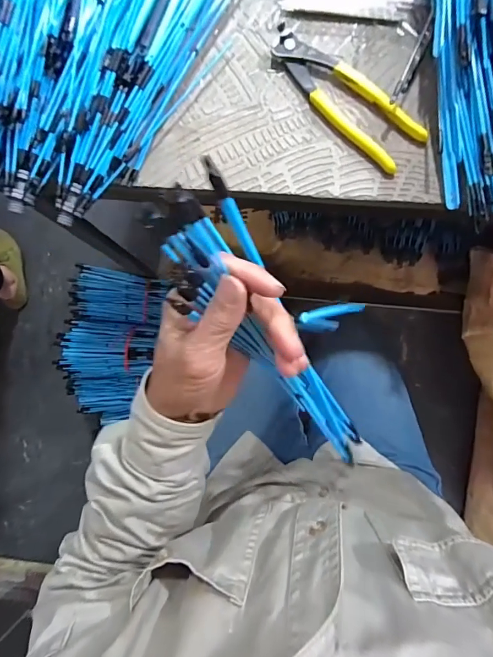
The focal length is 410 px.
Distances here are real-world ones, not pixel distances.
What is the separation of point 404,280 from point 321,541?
0.830m

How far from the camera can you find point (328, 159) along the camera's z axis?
0.382 metres

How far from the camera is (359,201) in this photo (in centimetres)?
37.9

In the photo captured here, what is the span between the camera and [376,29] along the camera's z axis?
393 millimetres

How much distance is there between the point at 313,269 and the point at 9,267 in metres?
0.837

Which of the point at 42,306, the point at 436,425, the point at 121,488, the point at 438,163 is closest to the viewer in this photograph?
the point at 121,488

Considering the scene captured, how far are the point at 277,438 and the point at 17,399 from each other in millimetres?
948

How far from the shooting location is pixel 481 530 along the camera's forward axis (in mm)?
915

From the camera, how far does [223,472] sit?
1.739 ft

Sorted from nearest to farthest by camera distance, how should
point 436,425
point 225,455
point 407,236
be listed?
1. point 225,455
2. point 407,236
3. point 436,425

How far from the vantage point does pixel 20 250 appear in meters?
1.173

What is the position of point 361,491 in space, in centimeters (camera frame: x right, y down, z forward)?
(11.6, 16.5, 41.2)

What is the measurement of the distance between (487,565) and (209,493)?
358 mm

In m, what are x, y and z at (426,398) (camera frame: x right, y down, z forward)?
(0.446, 0.173, 1.009)

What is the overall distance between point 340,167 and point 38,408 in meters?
1.142

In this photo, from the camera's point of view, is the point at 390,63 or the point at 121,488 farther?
the point at 390,63

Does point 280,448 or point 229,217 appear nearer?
point 229,217

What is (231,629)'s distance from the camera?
8.53 inches

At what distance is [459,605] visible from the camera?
0.203 m

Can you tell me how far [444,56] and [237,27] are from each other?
19.6cm

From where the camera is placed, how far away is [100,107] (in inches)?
14.02

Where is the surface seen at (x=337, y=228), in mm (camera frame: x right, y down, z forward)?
(181, -200, 810)

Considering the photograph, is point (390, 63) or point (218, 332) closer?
point (218, 332)
